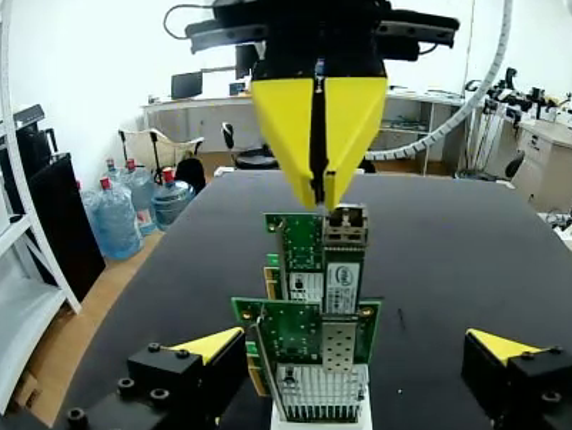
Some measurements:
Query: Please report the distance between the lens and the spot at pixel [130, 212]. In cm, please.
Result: 165.7
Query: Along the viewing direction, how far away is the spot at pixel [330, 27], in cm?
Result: 12.6
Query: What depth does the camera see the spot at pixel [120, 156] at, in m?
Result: 2.208
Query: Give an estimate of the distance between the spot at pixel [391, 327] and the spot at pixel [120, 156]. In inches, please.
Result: 99.3
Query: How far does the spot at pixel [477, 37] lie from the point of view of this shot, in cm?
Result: 207.8
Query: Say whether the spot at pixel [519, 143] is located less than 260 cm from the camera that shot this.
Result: Yes
